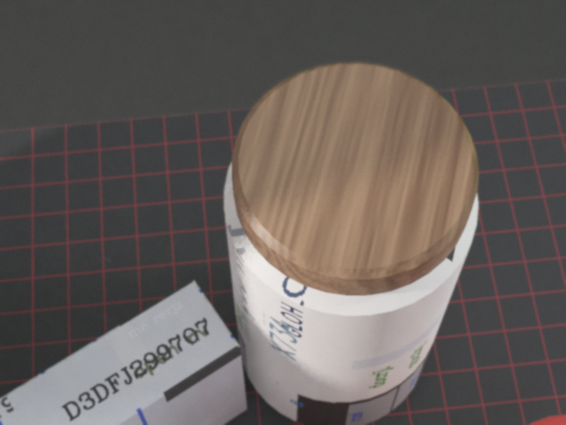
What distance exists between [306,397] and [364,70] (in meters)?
0.12

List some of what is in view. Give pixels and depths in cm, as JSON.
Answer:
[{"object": "jar", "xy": [346, 237], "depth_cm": 26.5}]

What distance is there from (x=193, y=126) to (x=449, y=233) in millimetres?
201

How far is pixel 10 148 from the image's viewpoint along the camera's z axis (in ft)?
1.45

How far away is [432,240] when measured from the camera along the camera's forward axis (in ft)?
0.87

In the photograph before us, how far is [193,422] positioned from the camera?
0.36 m

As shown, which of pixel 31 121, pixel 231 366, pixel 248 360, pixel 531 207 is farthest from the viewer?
pixel 31 121

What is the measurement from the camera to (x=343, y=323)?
0.927 ft

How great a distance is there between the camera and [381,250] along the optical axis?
10.38 inches

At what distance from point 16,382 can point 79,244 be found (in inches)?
2.37

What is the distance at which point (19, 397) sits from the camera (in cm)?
31.9

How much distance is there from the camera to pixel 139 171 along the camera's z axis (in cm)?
43.5

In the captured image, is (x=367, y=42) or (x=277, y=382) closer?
(x=277, y=382)

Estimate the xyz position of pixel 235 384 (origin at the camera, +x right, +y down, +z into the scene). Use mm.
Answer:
(-16, 59, 356)

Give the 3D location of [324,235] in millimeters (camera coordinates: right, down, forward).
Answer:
(10, 6, 265)

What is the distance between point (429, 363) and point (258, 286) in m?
0.13

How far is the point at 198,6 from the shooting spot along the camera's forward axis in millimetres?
1287

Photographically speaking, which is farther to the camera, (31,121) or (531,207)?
(31,121)
